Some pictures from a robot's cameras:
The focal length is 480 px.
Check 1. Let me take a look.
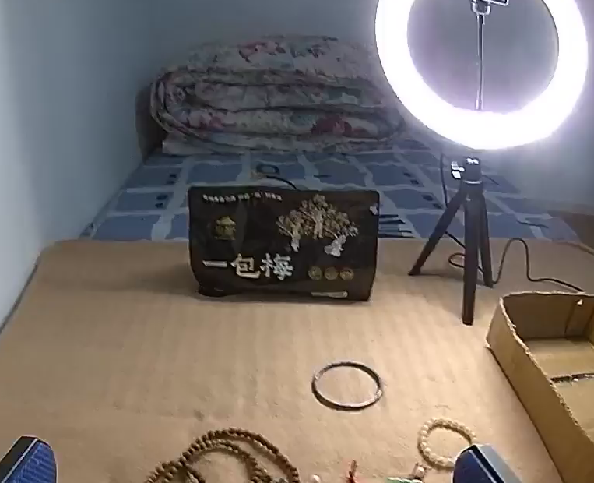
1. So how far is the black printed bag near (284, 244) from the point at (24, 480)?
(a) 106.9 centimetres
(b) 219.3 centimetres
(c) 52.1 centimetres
(c)
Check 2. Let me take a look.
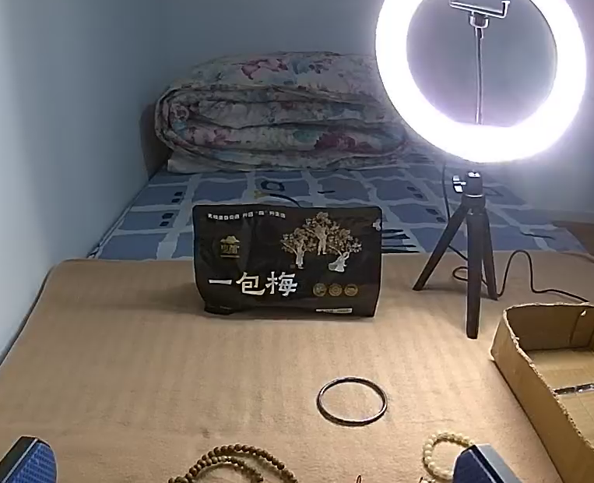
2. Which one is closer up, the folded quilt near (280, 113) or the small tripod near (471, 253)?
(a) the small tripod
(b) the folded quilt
(a)
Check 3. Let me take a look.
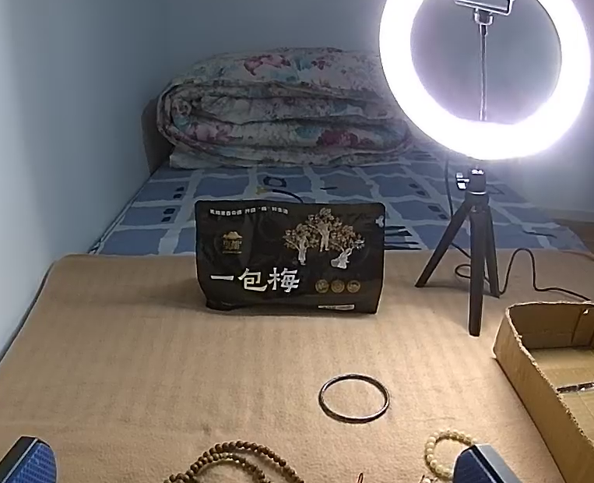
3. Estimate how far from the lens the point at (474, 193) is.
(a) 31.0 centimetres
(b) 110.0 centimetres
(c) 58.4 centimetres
(c)
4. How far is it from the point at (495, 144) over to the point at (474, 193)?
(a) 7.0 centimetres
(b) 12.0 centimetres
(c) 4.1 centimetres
(a)
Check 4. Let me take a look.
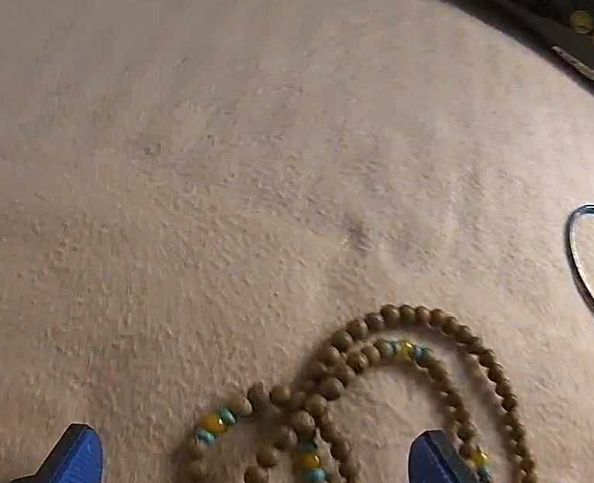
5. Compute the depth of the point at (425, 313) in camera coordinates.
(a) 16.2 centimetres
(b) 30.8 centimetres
(a)
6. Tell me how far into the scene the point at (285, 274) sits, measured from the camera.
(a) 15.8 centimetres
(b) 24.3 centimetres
(a)
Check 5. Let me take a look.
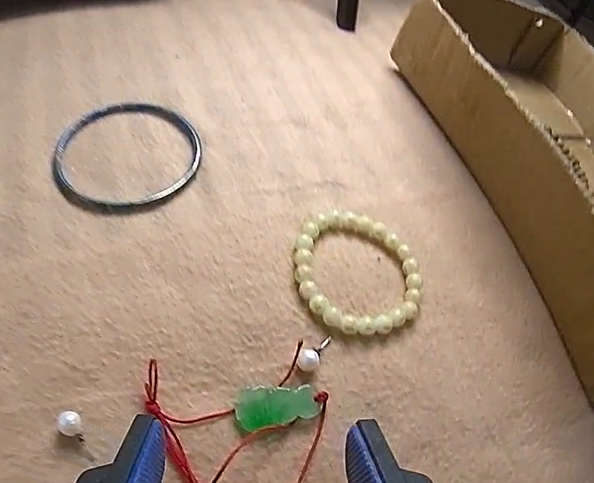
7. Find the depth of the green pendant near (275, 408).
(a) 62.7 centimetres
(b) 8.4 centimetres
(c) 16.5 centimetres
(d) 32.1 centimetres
(c)
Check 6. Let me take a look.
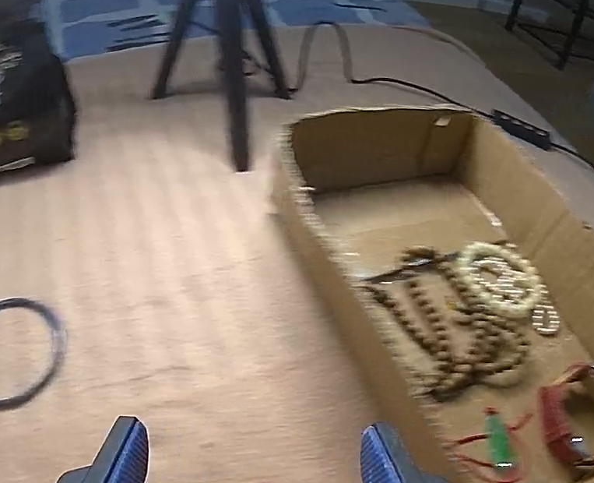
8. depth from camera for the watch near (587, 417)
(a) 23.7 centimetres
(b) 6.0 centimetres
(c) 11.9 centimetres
(a)
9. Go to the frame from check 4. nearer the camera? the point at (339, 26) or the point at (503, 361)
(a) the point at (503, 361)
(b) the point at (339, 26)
(a)
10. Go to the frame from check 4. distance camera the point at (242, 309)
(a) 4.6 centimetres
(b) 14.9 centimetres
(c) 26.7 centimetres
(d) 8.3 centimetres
(b)
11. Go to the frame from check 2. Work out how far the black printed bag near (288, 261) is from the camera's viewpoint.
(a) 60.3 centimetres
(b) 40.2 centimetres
(a)
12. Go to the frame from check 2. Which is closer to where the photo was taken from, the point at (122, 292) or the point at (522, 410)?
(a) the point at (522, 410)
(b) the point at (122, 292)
(a)
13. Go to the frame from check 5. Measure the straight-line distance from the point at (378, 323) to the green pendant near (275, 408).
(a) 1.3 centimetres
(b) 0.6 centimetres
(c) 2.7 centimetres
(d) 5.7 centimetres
(d)
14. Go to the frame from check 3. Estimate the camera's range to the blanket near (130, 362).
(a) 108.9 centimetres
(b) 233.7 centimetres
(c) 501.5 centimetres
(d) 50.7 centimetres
(d)
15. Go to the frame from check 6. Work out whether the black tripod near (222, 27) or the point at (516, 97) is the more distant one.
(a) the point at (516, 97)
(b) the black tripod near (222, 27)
(a)
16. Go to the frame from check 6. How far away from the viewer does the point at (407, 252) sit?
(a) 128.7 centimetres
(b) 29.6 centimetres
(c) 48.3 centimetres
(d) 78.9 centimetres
(b)
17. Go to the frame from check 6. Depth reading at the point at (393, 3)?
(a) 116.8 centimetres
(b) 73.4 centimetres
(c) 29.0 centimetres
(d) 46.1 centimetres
(b)
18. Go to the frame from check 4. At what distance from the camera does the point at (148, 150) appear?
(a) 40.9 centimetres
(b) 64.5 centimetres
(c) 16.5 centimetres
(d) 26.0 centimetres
(c)
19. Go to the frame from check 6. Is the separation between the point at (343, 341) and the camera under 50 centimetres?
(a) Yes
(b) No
(a)
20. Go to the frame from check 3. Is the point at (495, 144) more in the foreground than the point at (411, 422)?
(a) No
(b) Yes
(a)
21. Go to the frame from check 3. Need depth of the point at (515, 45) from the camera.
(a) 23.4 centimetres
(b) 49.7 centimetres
(b)
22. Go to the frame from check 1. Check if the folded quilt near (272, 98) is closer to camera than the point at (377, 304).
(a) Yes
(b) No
(b)
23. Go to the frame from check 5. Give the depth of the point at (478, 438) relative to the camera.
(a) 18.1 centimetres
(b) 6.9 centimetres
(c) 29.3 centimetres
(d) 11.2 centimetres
(a)
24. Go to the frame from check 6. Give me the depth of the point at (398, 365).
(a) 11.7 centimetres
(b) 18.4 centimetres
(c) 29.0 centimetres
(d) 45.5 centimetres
(b)
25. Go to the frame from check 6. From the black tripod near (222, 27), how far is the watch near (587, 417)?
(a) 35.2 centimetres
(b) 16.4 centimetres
(a)
